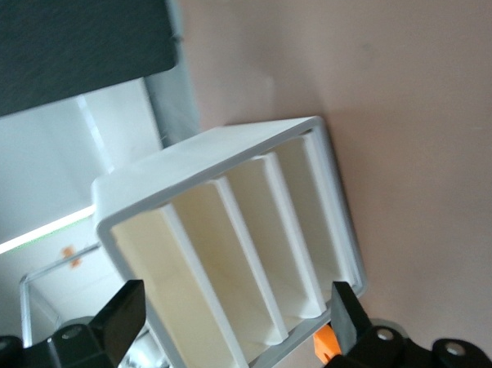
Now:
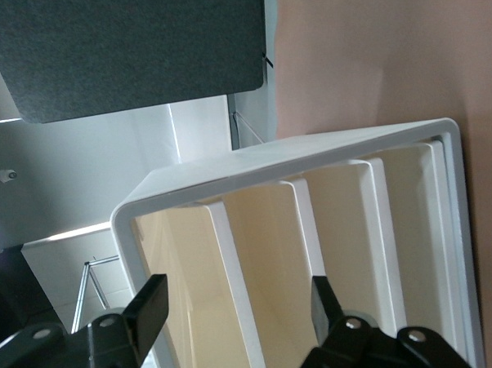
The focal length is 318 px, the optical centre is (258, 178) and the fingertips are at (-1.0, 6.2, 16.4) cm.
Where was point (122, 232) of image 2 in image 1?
[105, 240]
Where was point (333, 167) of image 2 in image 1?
[243, 164]
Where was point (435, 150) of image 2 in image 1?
[311, 138]
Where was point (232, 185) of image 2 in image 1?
[176, 191]
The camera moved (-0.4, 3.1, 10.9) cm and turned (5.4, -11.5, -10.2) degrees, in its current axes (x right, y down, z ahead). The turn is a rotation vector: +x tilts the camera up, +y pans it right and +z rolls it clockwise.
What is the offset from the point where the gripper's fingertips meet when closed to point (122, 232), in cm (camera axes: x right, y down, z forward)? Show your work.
Match in image 1: (105, 240)
Lens distortion: small
With the camera's turn undone = (105, 240) rotated by (-5.4, 11.5, 10.2) degrees = (165, 245)
Shift in x = 165 - 122 = 43 px
Pixels from centre = 165 - 258 = -93 px
Depth = (focal length × move right - pixels from centre × move ahead) / shift = (318 × (-0.4) - (-93) × 10.9) / 43 = (-127.2 - (-1013.7)) / 43 = 886.5 / 43 = 20.6 cm
Right of the camera = (x - centre x) × depth / focal length = (122 - 258) × 20.6 / 318 = -8.8 cm
Down from the camera = (y - centre y) × depth / focal length = (232 - 178) × 20.6 / 318 = 3.5 cm
Offset = (right, down, depth) - fingertips = (-8.8, 3.5, 20.6) - (-1.0, 6.2, 16.4) = (-7.8, -2.7, 4.2) cm
Would the fingertips close on that exact spot? no
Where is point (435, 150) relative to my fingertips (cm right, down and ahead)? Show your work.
Match in image 1: (311, 138)
Lens distortion: small
With the camera's turn undone = (311, 138) rotated by (-5.4, 11.5, 10.2) degrees = (383, 183)
Shift in x = 383 - 435 = -52 px
Pixels from centre = 383 - 258 = 125 px
Depth = (focal length × move right - pixels from centre × move ahead) / shift = (318 × (-0.4) - 125 × 10.9) / (-52) = (-127.2 - 1362.5) / (-52) = -1489.7 / (-52) = 28.6 cm
Right of the camera = (x - centre x) × depth / focal length = (435 - 258) × 28.6 / 318 = 15.9 cm
Down from the camera = (y - centre y) × depth / focal length = (150 - 178) × 28.6 / 318 = -2.5 cm
Offset = (right, down, depth) - fingertips = (15.9, -2.5, 28.6) - (-1.0, 6.2, 16.4) = (16.9, -8.7, 12.2) cm
Would the fingertips close on that exact spot? no
